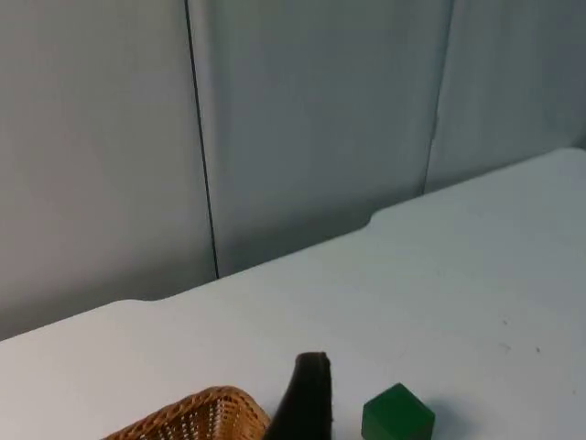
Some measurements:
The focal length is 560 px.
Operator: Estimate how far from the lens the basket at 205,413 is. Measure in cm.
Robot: approximately 53.6 cm
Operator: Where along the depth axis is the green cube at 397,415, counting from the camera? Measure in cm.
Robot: approximately 53.1 cm
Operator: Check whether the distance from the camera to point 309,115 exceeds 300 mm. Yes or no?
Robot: yes
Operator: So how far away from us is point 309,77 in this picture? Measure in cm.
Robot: approximately 76.9 cm
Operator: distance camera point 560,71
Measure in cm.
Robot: approximately 102.5 cm
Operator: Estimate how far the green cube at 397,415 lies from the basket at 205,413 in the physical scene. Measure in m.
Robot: approximately 0.182 m
